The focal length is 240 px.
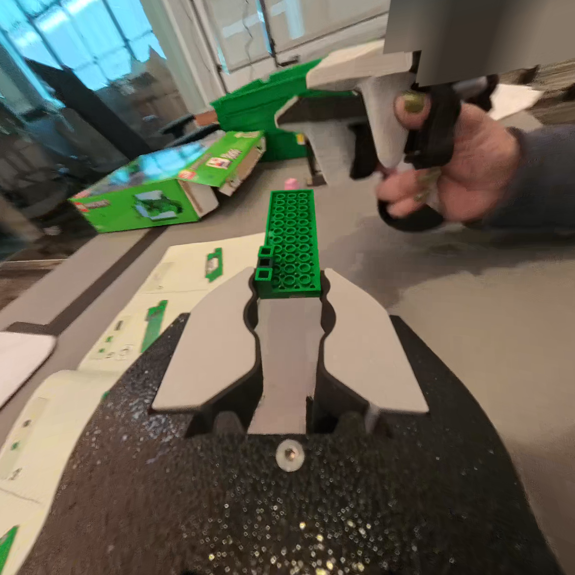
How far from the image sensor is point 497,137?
15.8cm

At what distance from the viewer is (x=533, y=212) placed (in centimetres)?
17.7

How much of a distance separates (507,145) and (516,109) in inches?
13.78

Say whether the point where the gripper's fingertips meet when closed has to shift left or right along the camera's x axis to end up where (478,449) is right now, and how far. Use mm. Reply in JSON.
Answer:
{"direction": "right", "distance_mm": 43}

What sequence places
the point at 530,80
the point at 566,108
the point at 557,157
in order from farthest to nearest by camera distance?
the point at 530,80 → the point at 566,108 → the point at 557,157

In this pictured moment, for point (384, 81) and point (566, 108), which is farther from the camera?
point (566, 108)

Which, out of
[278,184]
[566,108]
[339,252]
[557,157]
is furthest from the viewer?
[566,108]

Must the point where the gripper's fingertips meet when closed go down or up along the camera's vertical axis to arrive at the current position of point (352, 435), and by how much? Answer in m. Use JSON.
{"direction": "down", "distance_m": 0.041}

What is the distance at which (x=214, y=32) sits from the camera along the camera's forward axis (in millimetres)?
3268

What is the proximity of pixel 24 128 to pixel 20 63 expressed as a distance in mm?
2147

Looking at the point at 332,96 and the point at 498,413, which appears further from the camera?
the point at 332,96

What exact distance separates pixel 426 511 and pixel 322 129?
201 mm

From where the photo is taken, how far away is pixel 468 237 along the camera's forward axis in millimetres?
232

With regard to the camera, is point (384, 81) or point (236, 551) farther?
point (384, 81)

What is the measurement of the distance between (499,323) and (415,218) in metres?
0.097

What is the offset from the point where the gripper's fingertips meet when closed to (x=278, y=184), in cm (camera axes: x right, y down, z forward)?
(-1.7, -17.9, 29.5)

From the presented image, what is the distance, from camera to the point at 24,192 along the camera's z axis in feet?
7.119

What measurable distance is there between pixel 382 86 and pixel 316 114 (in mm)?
50

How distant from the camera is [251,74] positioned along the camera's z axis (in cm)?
346.8

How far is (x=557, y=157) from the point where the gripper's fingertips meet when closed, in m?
0.194

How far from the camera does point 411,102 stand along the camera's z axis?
135 millimetres

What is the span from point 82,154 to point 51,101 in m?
2.064

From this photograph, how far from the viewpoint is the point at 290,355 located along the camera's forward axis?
194 millimetres

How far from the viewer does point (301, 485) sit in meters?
0.045

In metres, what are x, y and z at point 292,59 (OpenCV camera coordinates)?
(0.025, -1.156, 1.223)

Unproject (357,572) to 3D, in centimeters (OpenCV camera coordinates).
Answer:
(1.1, 4.3, 3.7)

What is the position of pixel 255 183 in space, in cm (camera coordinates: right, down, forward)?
(-6.3, -20.4, 47.4)
